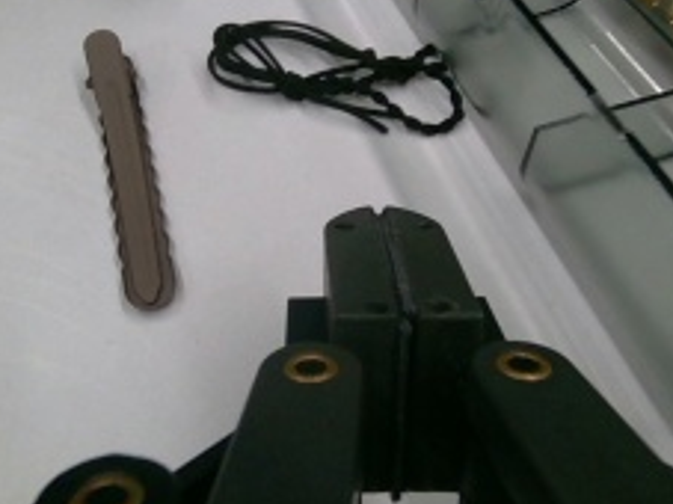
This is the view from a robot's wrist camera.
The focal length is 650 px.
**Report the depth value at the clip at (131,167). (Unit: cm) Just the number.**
15.2

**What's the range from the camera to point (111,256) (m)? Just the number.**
0.144

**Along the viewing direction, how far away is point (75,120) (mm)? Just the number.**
166

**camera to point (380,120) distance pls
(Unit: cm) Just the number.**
16.7

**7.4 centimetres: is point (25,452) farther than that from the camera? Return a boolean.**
true

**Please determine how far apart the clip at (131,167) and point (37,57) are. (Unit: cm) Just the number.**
5.7

